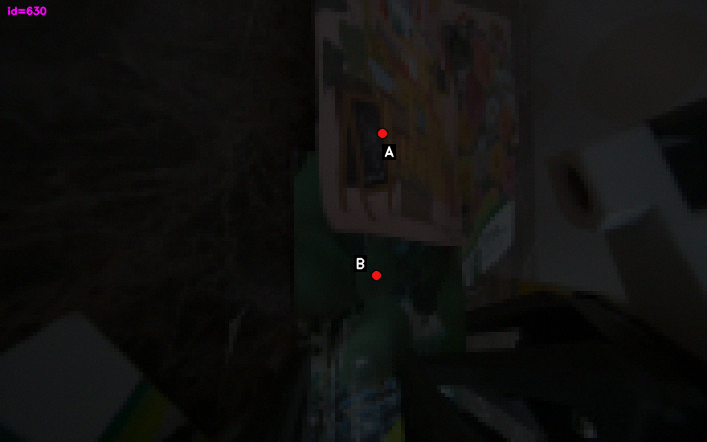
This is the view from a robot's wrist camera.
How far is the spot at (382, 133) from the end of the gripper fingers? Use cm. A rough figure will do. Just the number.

8

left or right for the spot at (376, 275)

right

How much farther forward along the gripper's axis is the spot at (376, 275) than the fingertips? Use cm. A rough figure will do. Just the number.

3

